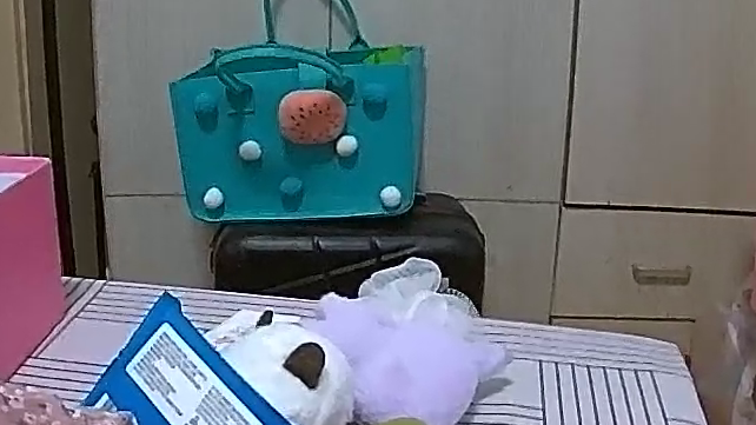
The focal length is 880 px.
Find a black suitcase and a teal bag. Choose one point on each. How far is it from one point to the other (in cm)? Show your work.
Black suitcase: at (319, 258), depth ≈ 110.0 cm
Teal bag: at (280, 130), depth ≈ 102.8 cm
Offset in the image plane ≈ 15.5 cm
Depth offset = 110.0 − 102.8 = 7.2 cm
Distance = √(offset in the image plane² + depth offset²) = √(15.5² + 7.2²) = 17.1 cm
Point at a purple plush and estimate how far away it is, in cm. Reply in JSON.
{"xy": [424, 369], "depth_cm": 44.7}
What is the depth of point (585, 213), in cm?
131.0
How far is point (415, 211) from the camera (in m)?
1.16
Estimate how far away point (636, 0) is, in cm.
116.3
